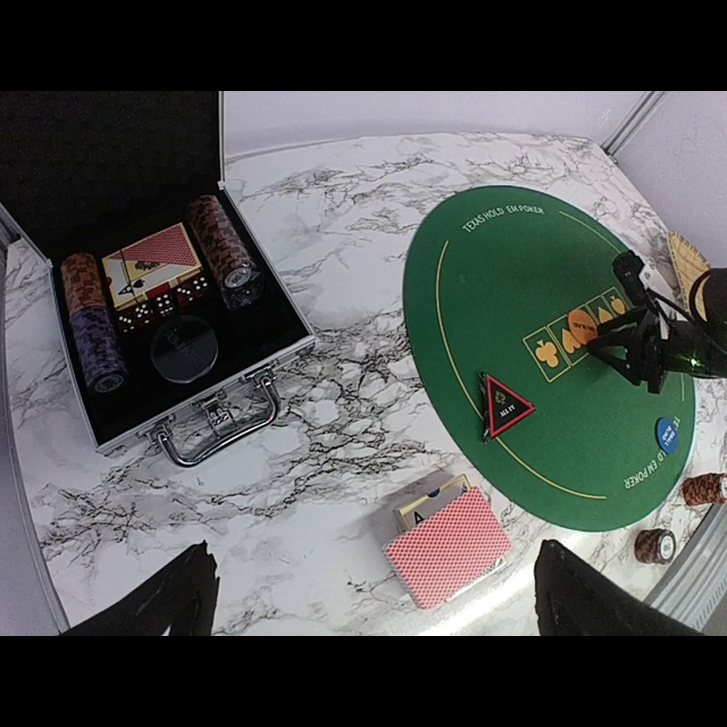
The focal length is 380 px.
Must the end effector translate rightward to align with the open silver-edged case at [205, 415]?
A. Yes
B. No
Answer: B
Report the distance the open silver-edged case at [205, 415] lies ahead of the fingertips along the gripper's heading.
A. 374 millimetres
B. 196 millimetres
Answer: B
